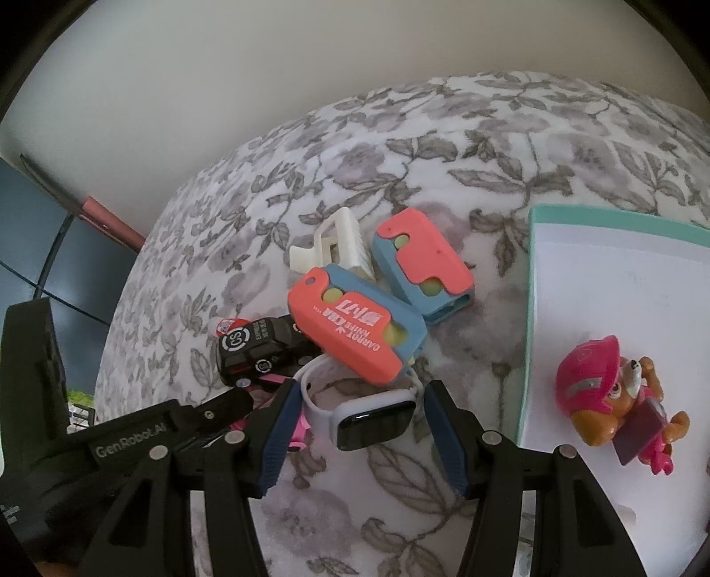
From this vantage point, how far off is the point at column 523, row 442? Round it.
About 0.10 m.
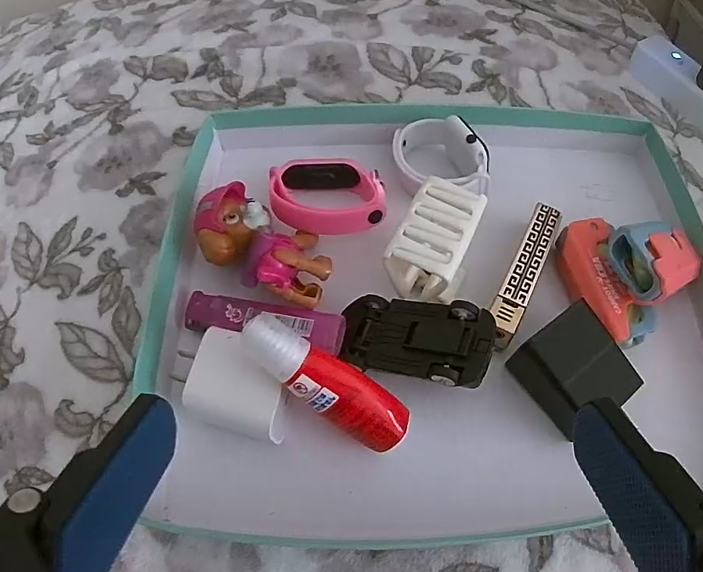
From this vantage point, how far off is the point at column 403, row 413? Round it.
About 0.19 m.
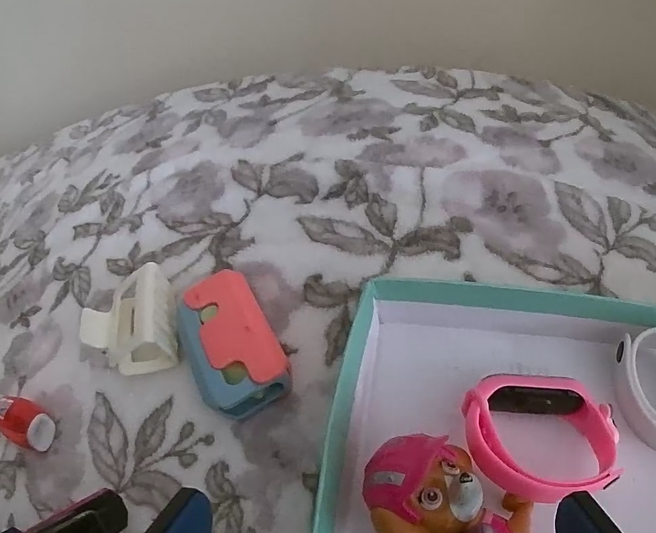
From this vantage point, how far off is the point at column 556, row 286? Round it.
About 0.19 m.
